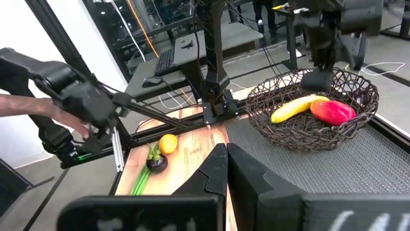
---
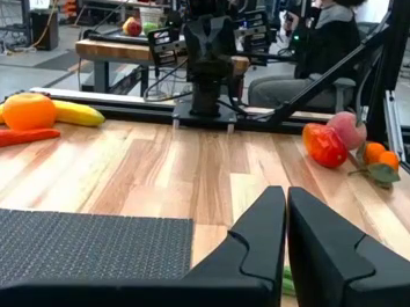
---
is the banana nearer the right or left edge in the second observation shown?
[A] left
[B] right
A
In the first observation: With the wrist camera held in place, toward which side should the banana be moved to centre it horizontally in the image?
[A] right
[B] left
B
